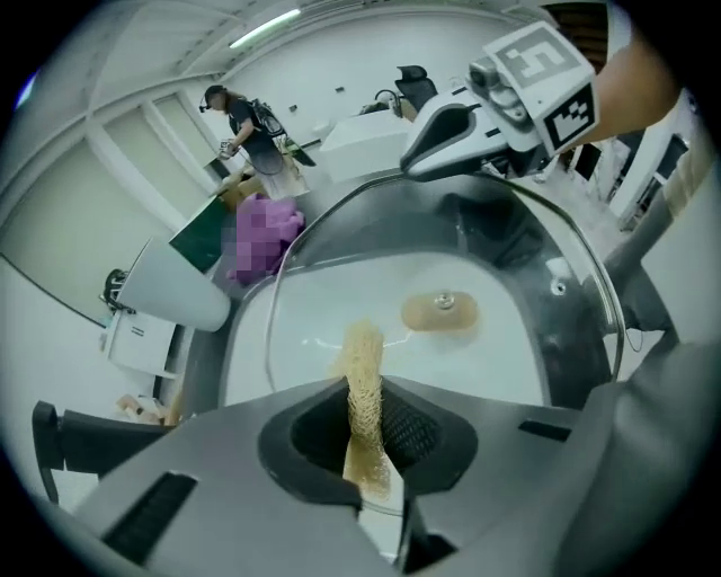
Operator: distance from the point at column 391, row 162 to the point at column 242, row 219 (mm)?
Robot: ~1313 mm
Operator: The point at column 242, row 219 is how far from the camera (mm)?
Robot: ~194 mm
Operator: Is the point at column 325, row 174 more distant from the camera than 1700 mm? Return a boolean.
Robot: True
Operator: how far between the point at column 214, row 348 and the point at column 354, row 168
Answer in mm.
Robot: ~1425 mm
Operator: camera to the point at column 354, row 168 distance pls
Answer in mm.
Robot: ~1145 mm
